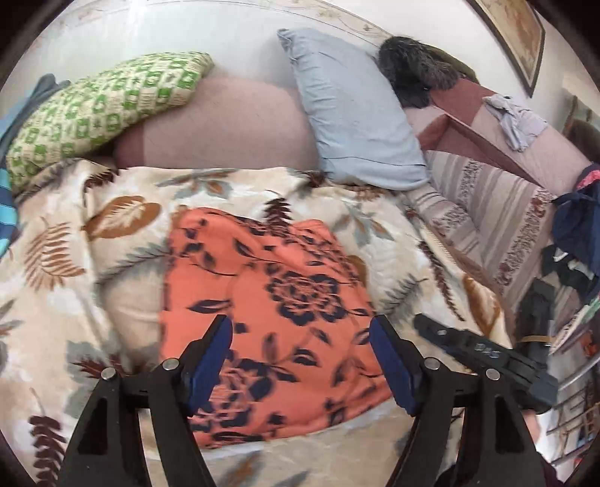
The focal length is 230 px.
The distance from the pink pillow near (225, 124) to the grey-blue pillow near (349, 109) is 30 centimeters.
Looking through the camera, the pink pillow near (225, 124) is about 45 centimeters away.
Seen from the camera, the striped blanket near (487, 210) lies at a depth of 48 centimeters.
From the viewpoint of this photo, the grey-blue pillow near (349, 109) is 46 centimeters away.
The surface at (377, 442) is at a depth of 18 centimeters.
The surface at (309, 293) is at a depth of 24 centimeters.
